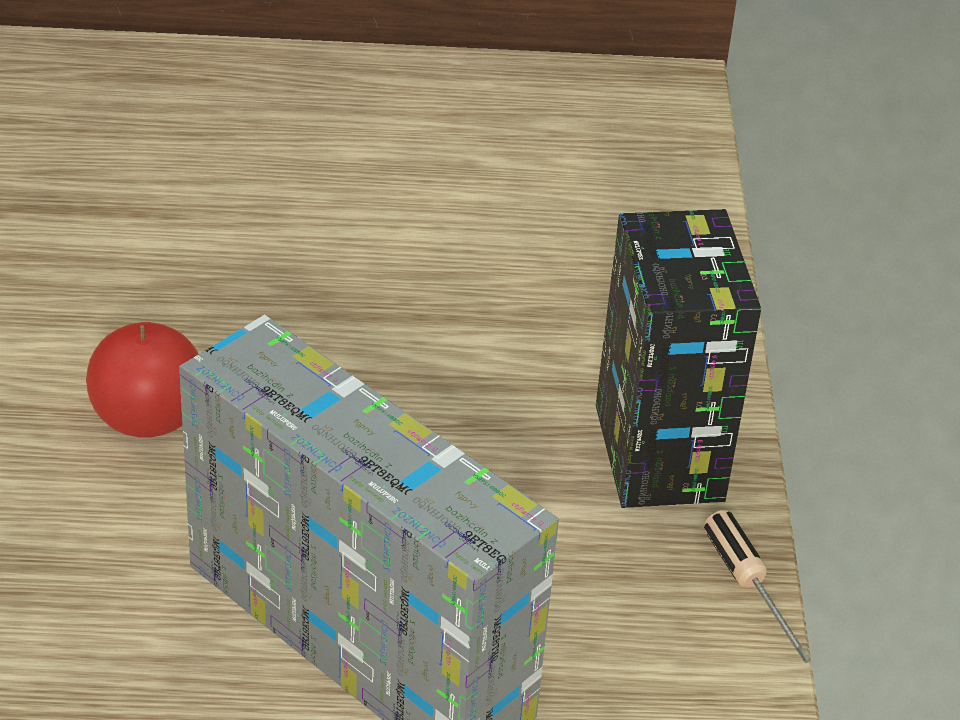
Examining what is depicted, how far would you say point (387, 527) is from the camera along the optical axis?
1.065 m

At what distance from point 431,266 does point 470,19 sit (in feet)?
1.070

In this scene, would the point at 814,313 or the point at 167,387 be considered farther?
the point at 814,313

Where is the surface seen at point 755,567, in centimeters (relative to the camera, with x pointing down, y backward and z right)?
(12.2, -124.3, 16.2)

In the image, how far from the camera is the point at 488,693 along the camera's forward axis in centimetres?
110.9

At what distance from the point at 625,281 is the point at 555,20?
51.4 cm

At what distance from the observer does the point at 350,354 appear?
139.1 cm

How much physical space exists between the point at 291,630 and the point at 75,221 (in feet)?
1.380

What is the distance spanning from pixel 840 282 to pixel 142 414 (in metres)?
1.644

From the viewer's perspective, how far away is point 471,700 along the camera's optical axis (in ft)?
3.600

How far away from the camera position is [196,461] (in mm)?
1175

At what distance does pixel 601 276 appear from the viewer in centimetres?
146.6

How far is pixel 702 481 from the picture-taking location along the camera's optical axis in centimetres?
129.2

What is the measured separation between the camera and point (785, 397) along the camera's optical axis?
260.1cm

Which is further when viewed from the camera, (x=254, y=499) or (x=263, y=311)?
(x=263, y=311)

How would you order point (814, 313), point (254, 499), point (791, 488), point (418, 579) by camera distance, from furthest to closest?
point (814, 313) → point (791, 488) → point (254, 499) → point (418, 579)

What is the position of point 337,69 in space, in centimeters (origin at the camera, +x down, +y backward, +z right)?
(-22.5, -163.8, -11.0)

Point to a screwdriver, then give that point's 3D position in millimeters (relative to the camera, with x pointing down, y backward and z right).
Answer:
[743,562], at (119, -1246, 155)
